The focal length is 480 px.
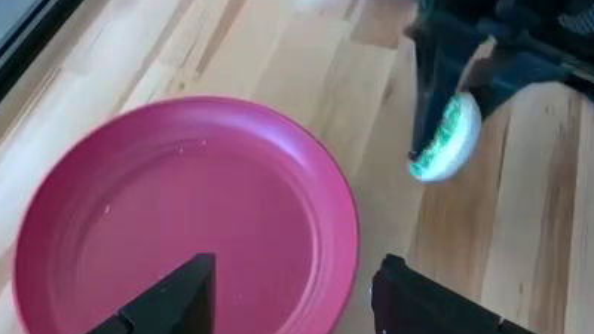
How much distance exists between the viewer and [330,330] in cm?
24.1

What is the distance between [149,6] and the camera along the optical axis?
420mm

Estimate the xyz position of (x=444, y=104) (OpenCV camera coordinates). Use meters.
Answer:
(0.076, -0.032, 0.259)

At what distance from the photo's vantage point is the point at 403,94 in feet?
1.18

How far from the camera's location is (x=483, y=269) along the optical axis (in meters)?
0.29

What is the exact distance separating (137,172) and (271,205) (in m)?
0.09

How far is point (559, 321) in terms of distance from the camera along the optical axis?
26.8 centimetres

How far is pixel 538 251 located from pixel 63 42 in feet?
1.27

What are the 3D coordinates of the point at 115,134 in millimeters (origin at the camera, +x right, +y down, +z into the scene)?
(-120, -22, 310)

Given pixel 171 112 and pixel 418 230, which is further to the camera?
pixel 171 112

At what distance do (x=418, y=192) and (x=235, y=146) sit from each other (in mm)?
124

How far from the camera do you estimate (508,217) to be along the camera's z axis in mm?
305

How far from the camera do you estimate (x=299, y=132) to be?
30.9cm

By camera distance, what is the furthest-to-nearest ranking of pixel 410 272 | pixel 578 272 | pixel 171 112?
pixel 171 112 > pixel 578 272 > pixel 410 272

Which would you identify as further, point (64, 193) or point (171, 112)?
point (171, 112)

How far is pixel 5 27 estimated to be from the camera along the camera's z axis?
5.797 ft

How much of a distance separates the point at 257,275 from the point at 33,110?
0.22 m
